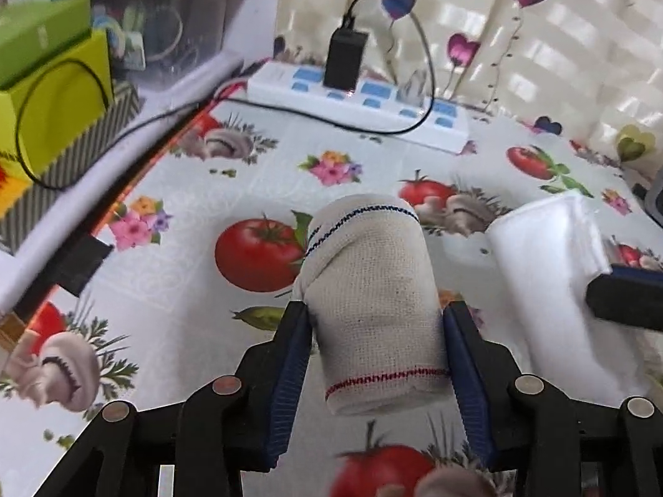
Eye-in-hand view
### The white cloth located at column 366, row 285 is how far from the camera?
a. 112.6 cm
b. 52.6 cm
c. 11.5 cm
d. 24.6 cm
c. 11.5 cm

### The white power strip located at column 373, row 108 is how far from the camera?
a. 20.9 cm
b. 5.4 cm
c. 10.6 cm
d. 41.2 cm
d. 41.2 cm

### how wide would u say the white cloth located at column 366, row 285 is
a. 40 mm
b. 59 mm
a. 40 mm

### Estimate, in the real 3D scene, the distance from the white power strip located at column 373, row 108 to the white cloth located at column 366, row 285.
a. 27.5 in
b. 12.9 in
b. 12.9 in

